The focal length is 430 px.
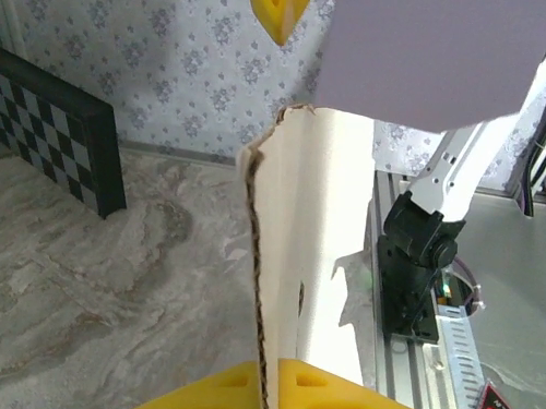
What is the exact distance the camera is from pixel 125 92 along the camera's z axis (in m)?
0.867

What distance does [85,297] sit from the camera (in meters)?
0.544

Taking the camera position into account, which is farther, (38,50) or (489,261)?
(38,50)

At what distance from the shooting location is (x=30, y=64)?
685 millimetres

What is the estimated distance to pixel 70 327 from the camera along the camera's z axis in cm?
50.4

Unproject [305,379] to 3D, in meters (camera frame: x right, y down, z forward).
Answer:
(0.006, 0.033, 0.079)

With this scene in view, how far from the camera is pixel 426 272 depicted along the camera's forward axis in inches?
22.12

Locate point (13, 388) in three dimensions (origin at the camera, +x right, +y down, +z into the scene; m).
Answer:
(-0.276, 0.196, 0.435)

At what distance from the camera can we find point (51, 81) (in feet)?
2.109

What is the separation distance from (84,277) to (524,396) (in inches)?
22.50

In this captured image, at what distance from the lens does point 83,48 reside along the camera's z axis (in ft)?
2.710

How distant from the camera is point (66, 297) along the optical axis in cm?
54.1

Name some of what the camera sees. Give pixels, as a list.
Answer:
- paper box (317, 248)

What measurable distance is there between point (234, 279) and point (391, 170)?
0.443 metres

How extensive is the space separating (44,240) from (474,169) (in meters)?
0.585

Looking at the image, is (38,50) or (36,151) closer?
(36,151)

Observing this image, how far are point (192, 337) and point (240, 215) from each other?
25.2 centimetres

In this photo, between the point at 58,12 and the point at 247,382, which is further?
the point at 58,12
